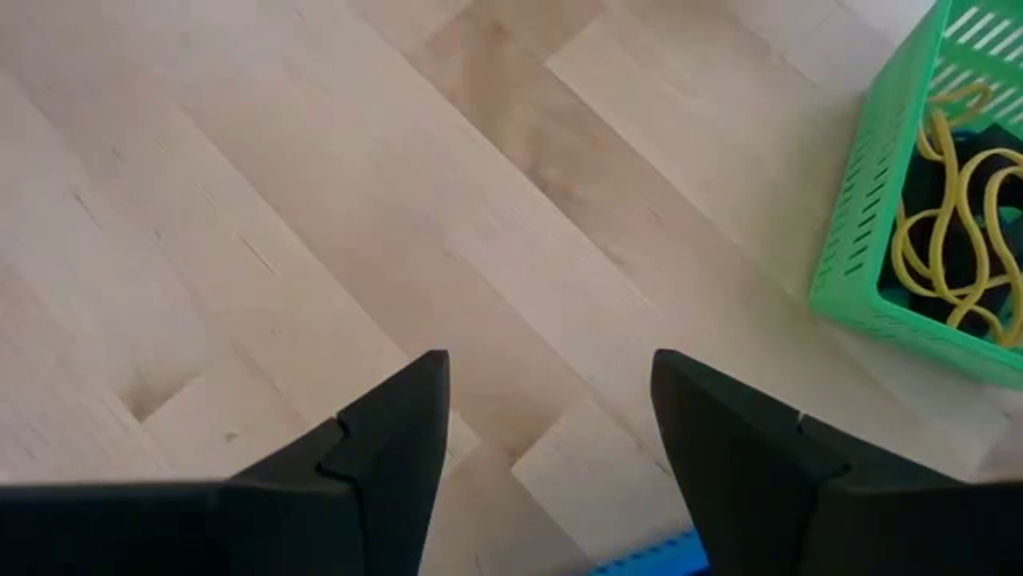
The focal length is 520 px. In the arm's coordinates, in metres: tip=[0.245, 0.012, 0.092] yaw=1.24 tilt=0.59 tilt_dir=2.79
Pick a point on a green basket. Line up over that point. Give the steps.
Green basket: pixel (961, 50)
Where the gripper would land: (531, 392)
Offset right in the picture: about 0.190 m
Offset up in the picture: about 0.149 m
Picture right, in the arm's axes = (cos(yaw), sin(yaw)) = (cos(1.24), sin(1.24)) = (0.325, 0.946)
Picture up, in the arm's axes = (-sin(yaw), cos(yaw)) = (-0.946, 0.325)
Move = offset right * picture right + offset up * picture up = 0.190 * (0.325, 0.946) + 0.149 * (-0.946, 0.325) = (-0.079, 0.228) m
Target = tip + move = (0.245, 0.012) + (-0.079, 0.228) = (0.166, 0.240) m
Length of the move = sqrt((-0.079)^2 + 0.228^2) = 0.241 m
Lined up to begin with (within 0.02 m)? 0.241 >= 0.02, so no
